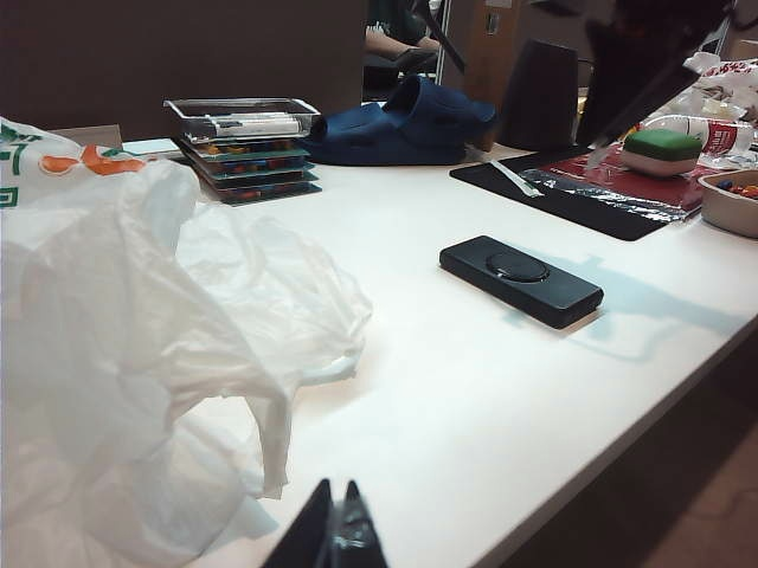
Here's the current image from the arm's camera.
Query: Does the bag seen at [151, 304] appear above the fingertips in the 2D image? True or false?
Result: true
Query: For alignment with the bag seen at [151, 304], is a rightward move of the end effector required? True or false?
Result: false
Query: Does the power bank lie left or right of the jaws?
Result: right
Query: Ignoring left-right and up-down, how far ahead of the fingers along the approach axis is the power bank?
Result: 13.3 inches
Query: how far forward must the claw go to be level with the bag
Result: 4.3 inches
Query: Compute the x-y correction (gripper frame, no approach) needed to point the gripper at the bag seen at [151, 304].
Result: 3.2 inches to the left, then 1.0 inches down
